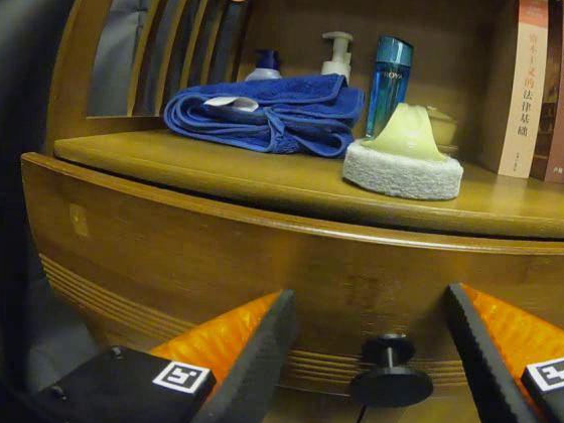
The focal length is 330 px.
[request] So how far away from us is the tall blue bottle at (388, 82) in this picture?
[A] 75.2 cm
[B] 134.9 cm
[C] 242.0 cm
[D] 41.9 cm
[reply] D
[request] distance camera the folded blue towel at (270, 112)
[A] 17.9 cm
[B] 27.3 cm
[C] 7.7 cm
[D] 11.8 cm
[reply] B
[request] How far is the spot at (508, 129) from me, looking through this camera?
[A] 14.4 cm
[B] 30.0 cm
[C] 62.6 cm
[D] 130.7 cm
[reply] B
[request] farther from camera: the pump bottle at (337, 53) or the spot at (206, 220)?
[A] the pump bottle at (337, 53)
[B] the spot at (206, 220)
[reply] A
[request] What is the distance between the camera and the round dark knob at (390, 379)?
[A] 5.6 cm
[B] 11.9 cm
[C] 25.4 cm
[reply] B
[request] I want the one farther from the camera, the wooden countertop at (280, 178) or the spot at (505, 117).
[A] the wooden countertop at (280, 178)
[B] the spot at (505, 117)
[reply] B
